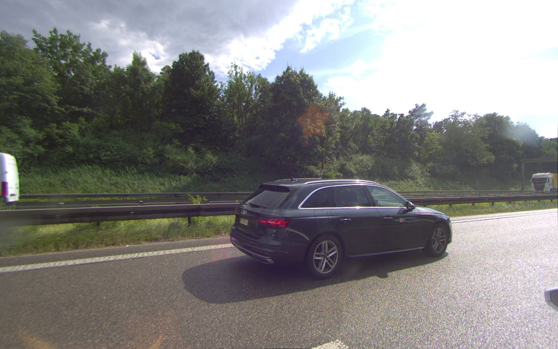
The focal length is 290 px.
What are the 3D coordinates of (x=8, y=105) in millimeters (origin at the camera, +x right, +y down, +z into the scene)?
(-25558, -6413, 26810)

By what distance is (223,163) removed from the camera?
3505 centimetres

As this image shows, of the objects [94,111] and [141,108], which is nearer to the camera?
[94,111]

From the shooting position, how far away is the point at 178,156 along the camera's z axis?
3118 cm

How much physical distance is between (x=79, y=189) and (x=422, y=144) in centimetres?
6421

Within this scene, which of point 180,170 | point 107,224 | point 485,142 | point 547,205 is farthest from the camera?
point 485,142

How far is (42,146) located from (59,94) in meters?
7.62

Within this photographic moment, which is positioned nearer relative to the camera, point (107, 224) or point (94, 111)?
point (107, 224)

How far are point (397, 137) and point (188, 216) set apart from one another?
176 ft

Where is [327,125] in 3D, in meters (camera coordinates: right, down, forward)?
(6.59, -6.85, 40.23)

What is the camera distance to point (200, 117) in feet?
119

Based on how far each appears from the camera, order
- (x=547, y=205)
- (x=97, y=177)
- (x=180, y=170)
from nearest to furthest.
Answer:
(x=547, y=205) < (x=97, y=177) < (x=180, y=170)

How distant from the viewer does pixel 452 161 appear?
6721 cm

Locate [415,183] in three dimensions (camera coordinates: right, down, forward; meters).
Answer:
(23.55, 1.16, 50.20)

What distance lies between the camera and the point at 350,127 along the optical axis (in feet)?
204

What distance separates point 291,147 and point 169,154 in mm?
14096

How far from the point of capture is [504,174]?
74902 mm

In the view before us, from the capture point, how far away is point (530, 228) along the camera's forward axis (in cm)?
888

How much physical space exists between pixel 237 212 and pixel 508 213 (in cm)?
1416

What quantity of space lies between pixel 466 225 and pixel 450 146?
196ft

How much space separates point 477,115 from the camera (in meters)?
70.1

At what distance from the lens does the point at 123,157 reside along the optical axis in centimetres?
3004

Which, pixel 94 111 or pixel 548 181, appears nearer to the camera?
pixel 94 111
